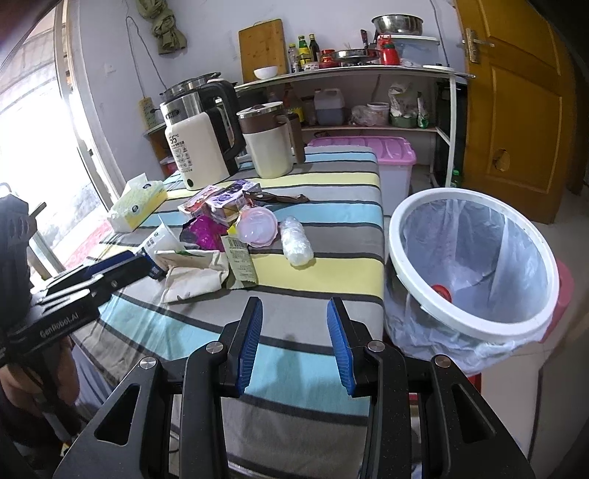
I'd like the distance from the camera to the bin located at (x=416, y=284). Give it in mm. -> 176 mm
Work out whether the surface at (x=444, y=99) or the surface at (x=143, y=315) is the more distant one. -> the surface at (x=444, y=99)
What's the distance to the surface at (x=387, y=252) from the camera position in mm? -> 238 mm
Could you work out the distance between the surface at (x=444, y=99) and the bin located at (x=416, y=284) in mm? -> 1253 mm
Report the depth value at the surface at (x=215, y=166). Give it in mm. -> 444 mm
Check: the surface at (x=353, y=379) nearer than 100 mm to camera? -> yep
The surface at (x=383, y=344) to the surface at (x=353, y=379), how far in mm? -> 20 mm
